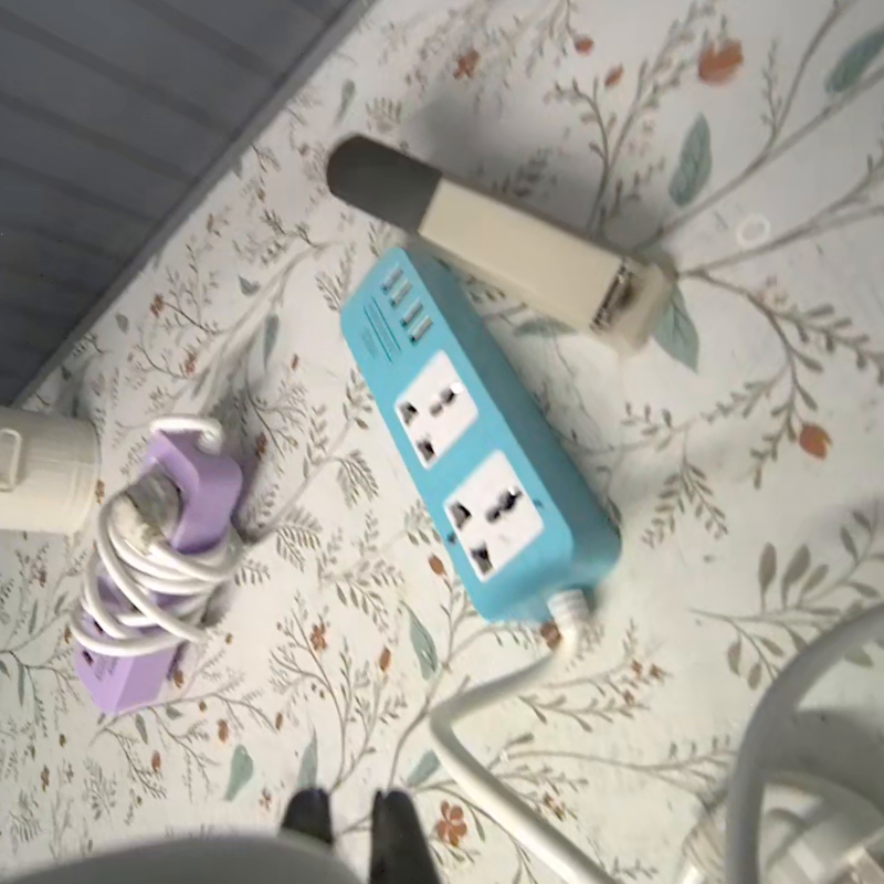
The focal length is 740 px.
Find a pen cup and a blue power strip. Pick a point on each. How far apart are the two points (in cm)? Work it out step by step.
Pen cup: pixel (21, 459), depth ≈ 54.8 cm
Blue power strip: pixel (522, 523), depth ≈ 26.4 cm
Gap in the image plane ≈ 30.7 cm
Depth gap = 54.8 − 26.4 = 28.4 cm
Total distance = √(gap in the image plane² + depth gap²) = √(30.7² + 28.4²) = 41.8 cm
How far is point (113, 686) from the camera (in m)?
0.432
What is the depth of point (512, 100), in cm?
33.5
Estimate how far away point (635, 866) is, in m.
0.245
